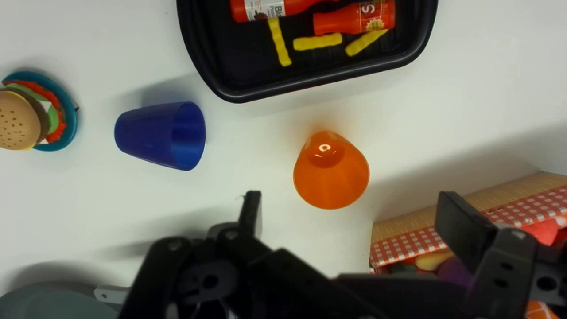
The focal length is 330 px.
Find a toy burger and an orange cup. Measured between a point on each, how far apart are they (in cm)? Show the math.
Toy burger: at (17, 119), depth ≈ 34.0 cm
Orange cup: at (330, 181), depth ≈ 35.3 cm
Offset across the image ≈ 33.4 cm
Depth offset = 35.3 − 34.0 = 1.3 cm
Distance = √(offset across the image² + depth offset²) = √(33.4² + 1.3²) = 33.4 cm
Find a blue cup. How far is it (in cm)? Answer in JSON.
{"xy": [148, 134], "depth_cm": 34.2}
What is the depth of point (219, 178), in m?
0.43
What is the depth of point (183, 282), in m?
0.10
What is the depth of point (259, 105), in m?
0.39
